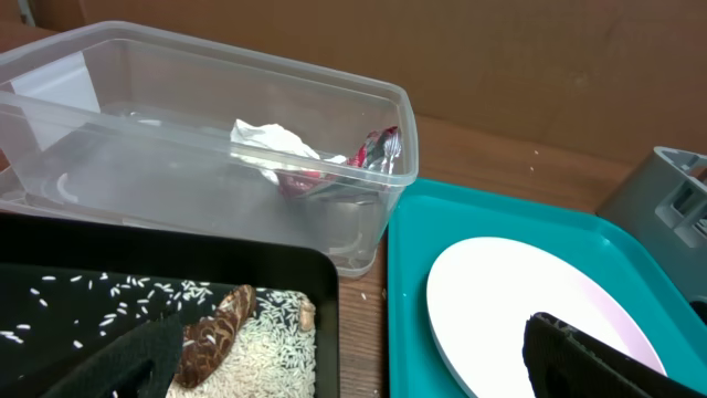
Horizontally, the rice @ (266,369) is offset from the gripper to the left.
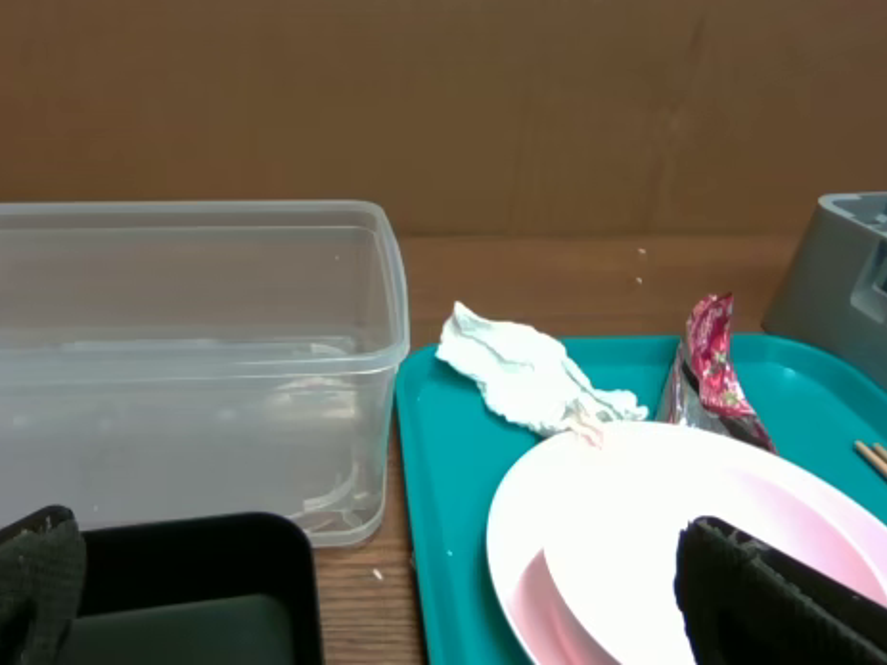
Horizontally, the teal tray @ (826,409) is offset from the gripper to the right.
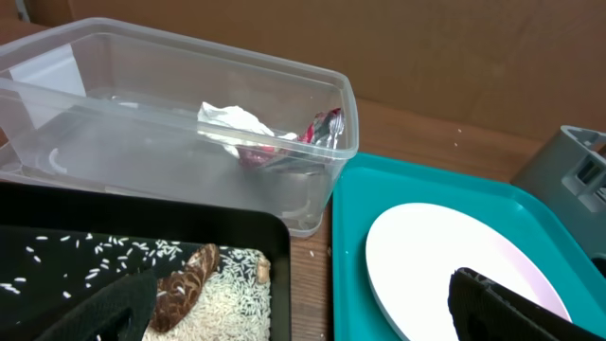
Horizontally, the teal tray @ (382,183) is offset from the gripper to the right.
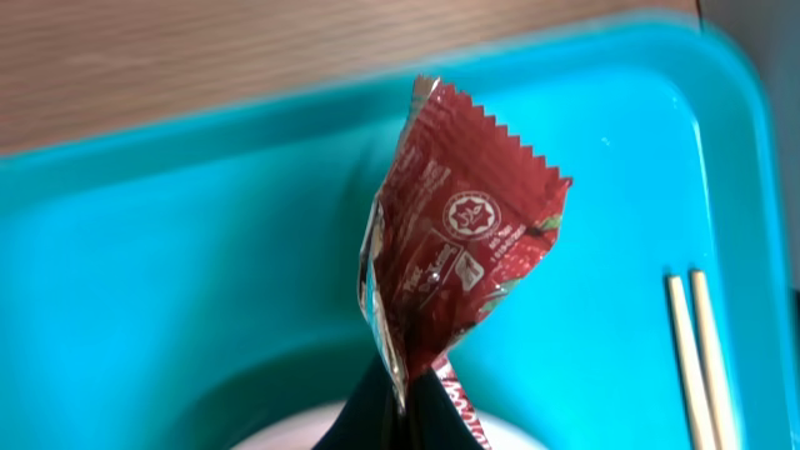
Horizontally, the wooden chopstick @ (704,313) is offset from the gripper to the right.
